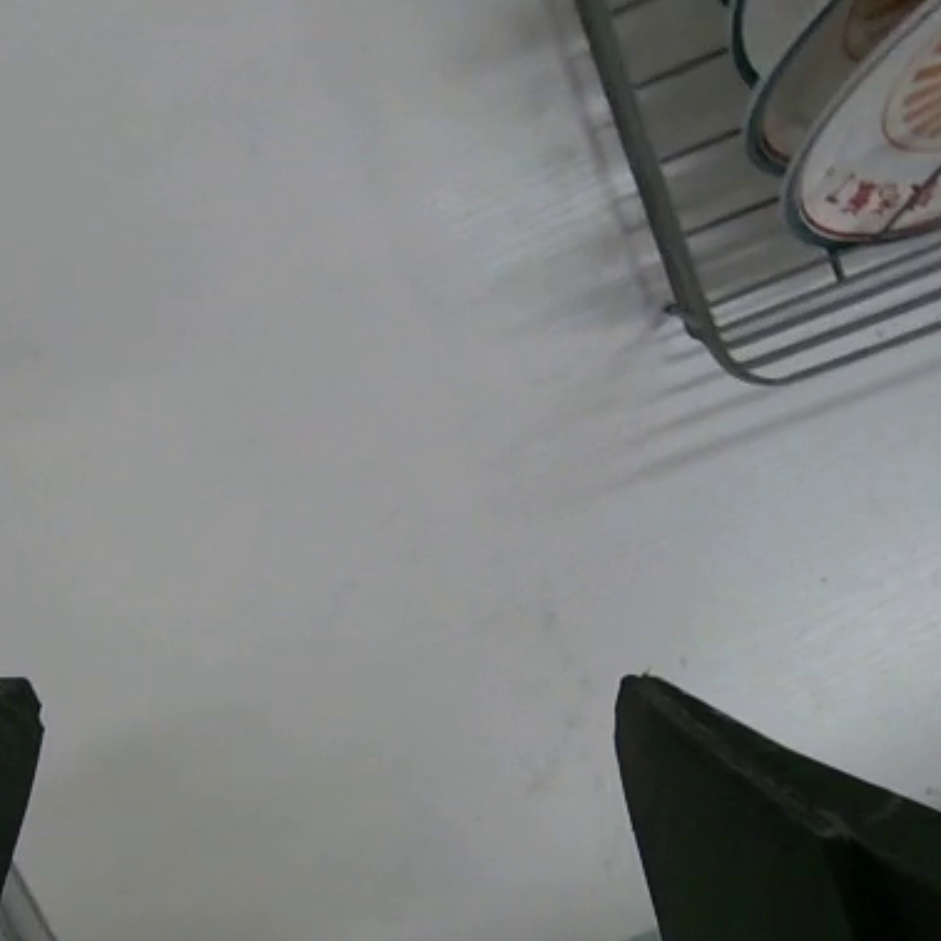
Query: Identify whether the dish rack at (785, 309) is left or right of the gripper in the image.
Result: right
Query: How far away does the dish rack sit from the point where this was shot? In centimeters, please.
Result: 41.3
